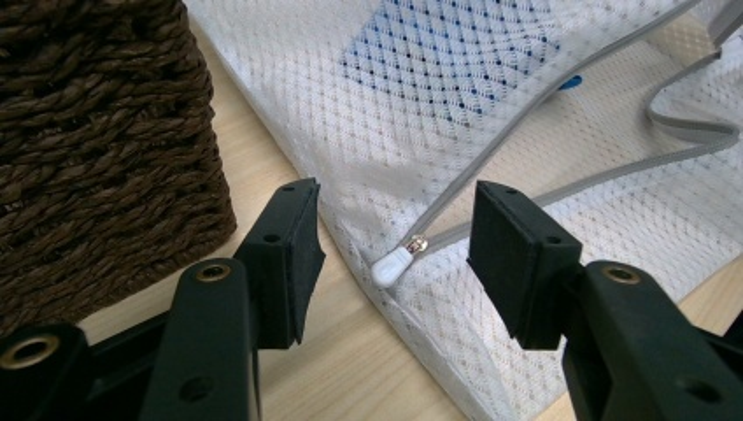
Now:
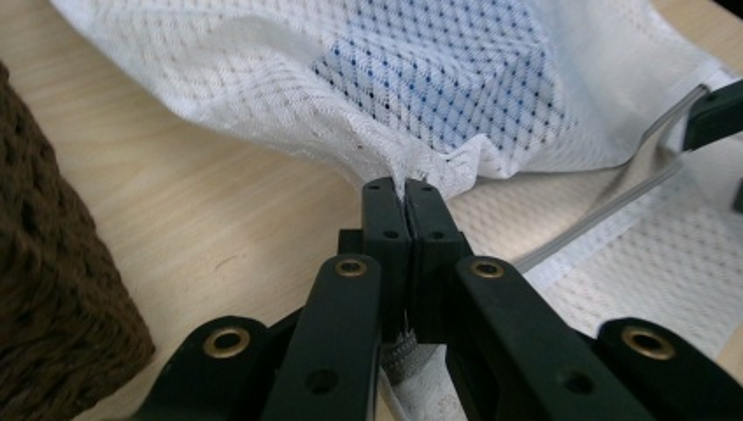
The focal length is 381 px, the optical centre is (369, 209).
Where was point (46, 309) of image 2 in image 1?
[201, 140]
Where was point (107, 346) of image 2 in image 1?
[217, 199]
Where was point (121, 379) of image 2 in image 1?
[212, 246]
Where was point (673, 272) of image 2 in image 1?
[663, 214]
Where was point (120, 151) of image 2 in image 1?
hidden
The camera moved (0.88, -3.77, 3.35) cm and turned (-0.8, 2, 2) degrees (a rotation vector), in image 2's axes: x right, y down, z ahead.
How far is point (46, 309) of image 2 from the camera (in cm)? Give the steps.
Match in image 1: (201, 140)
Lens distortion: small
With the camera's turn undone = (201, 140) rotated by (0.8, -2, -2) degrees = (182, 140)
Disparity in y = 140 - 309 = -169 px
Pixels from centre = 140 - 209 = -69 px
Depth = (focal length * move down - pixels from centre * move ahead) / disparity = (381 * (-3.77) - (-69) * 3.35) / (-169) = (-1436.37 - (-231.15)) / (-169) = -1205.22 / (-169) = 7.1 cm
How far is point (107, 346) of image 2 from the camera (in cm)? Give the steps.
Match in image 1: (217, 199)
Lens distortion: small
With the camera's turn undone = (217, 199) rotated by (0.8, -2, -2) degrees = (201, 199)
Disparity in y = 199 - 346 = -147 px
Pixels from centre = 199 - 209 = -10 px
Depth = (focal length * move down - pixels from centre * move ahead) / disparity = (381 * (-3.77) - (-10) * 3.35) / (-147) = (-1436.37 - (-33.5)) / (-147) = -1402.87 / (-147) = 9.5 cm
